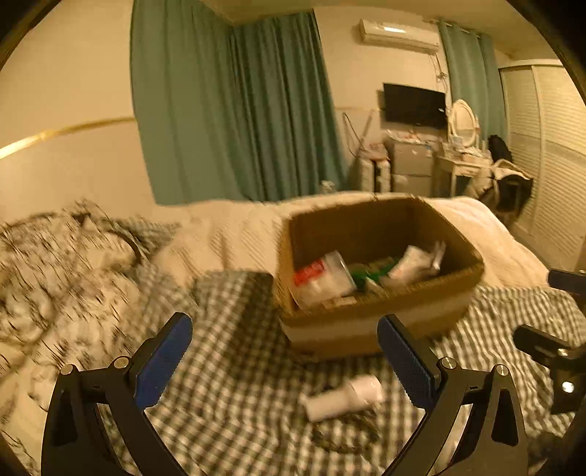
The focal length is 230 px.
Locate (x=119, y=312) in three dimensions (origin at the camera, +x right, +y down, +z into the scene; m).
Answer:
(-0.212, 0.080, 0.225)

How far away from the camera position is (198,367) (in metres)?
0.235

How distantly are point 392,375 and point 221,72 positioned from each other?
2167 mm

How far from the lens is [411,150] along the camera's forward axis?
5.100ft

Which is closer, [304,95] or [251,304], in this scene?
[251,304]

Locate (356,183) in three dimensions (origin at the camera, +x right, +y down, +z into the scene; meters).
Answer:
(0.669, -0.627, 1.976)

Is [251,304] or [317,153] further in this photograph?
[317,153]

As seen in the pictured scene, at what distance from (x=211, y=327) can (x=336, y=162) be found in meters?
1.982

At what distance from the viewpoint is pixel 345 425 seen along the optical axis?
0.200m

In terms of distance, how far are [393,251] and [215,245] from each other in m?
0.407

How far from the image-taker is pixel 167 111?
877 mm

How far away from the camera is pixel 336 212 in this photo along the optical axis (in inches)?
14.80

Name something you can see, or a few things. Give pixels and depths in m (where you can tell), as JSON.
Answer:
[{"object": "dark tangled cord", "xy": [348, 428]}, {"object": "white bottle", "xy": [344, 397], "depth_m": 0.211}, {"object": "cardboard box", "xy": [370, 322], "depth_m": 0.214}, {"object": "crumpled patterned quilt", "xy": [62, 278]}, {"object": "red label", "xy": [309, 272], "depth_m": 0.302}]

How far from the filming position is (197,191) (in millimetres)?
1222

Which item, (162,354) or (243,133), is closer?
(162,354)

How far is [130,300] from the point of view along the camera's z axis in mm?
269

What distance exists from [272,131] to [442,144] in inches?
64.51

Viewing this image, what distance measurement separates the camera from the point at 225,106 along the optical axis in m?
1.538
